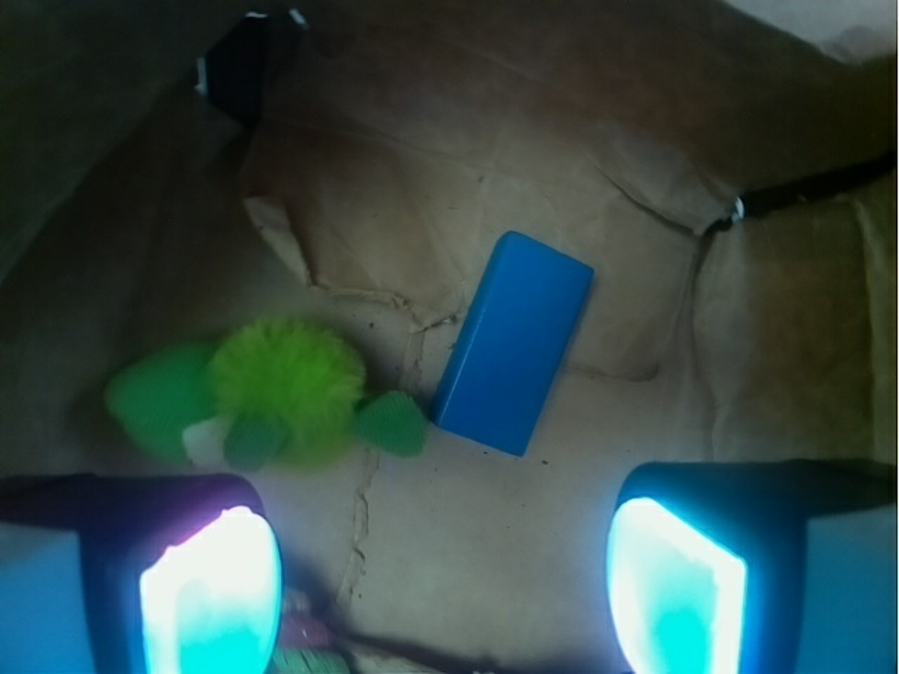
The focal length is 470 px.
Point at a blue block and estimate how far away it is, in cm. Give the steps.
Position in the image: (513, 343)
Opposite edges: (474, 440), (551, 247)
Apparent span = sqrt((551 - 474)^2 + (440 - 247)^2) = 208 px
Real span ≈ 6.1 cm
Distance = focal length * real span / apparent span = 470 * 6.1 / 208 = 13.8 cm
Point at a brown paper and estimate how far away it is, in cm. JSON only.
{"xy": [562, 139], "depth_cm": 15.1}
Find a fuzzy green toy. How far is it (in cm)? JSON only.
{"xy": [287, 392], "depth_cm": 11.0}
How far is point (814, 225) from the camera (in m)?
0.115
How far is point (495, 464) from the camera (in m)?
0.149
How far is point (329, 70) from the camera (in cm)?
13.5
